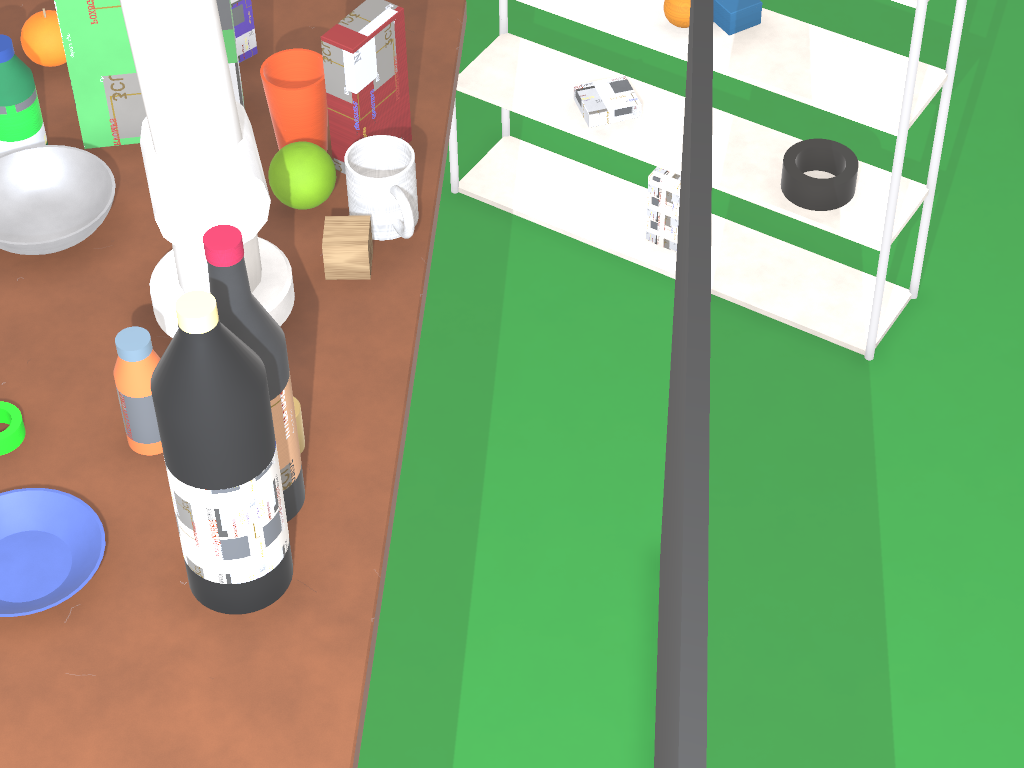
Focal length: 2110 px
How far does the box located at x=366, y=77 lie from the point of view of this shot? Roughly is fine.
Close to 2.0m.
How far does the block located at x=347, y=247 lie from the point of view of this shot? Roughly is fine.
Close to 2.0m.
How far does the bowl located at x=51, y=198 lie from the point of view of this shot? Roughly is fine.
Close to 2.1m.
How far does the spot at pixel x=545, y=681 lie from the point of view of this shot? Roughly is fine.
Close to 2.9m.
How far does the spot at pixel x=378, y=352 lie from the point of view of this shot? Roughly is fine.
Close to 2.0m.
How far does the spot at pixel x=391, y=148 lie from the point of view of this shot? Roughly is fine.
Close to 2.1m.
